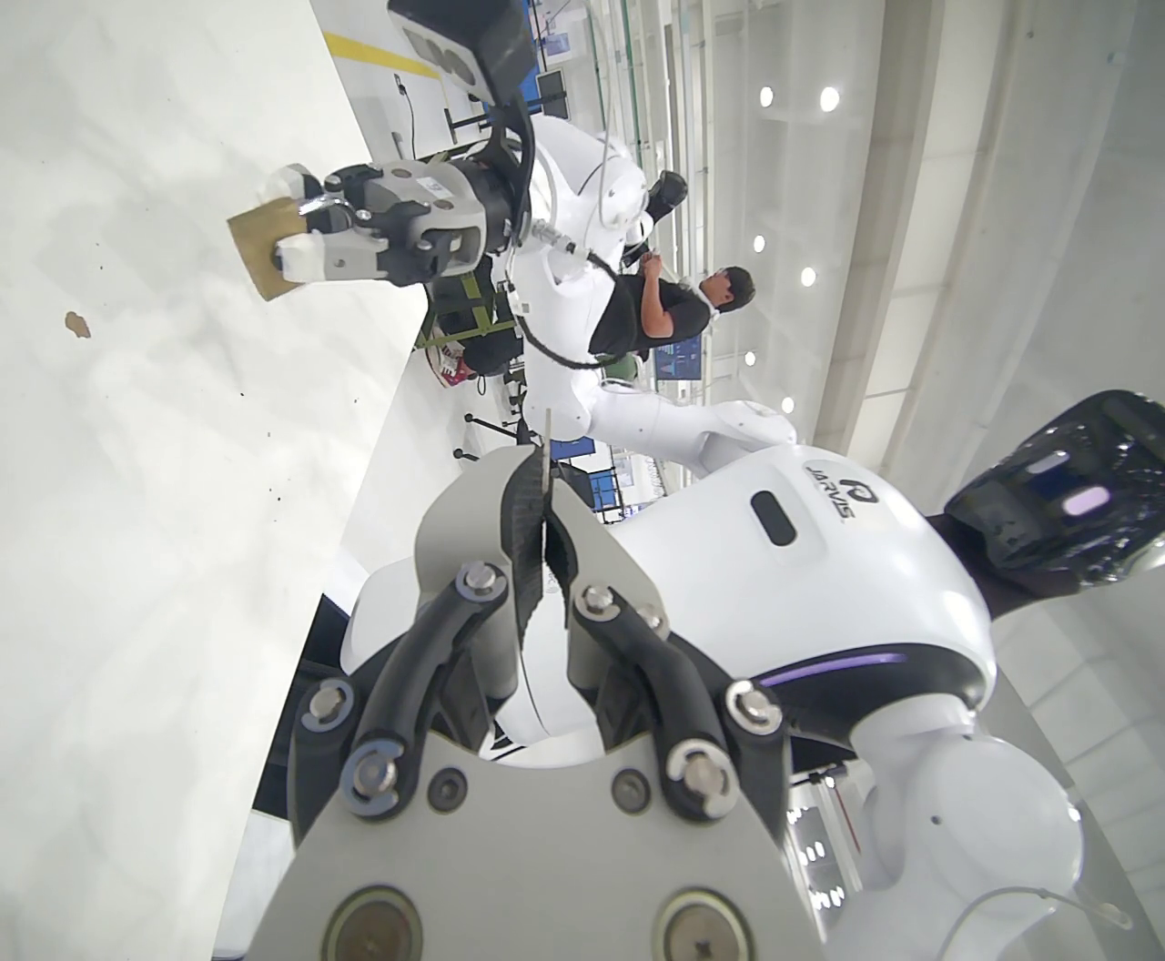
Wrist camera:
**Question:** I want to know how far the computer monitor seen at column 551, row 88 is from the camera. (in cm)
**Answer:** By my estimate, the computer monitor seen at column 551, row 88 is 399.3 centimetres from the camera.

